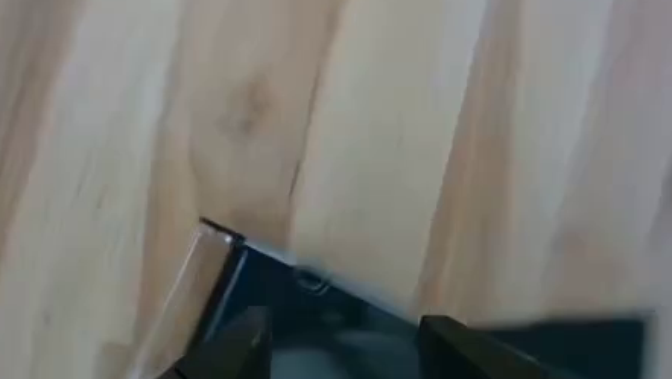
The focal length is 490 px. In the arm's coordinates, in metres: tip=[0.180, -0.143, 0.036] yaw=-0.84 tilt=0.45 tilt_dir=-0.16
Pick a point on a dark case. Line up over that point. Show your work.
Dark case: pixel (327, 344)
Spot straight below the gripper: (280, 295)
Offset right in the image ≈ 0.017 m
Offset up in the image ≈ -0.018 m
Image right, in the arm's axes = (cos(yaw), sin(yaw)) = (cos(-0.84), sin(-0.84)) = (0.667, -0.745)
Image up, in the arm's axes = (-sin(yaw), cos(yaw)) = (0.745, 0.667)
Move = offset right · image right + offset up · image up = 0.017 · (0.667, -0.745) + (-0.018) · (0.745, 0.667) = (-0.002, -0.025) m
Goal = tip + move = (0.180, -0.143) + (-0.002, -0.025) = (0.178, -0.168) m
Length of the move = √((-0.002)² + (-0.025)²) = 0.025 m
Already lined up (within 0.02 m)? 0.025 ≥ 0.02, so no
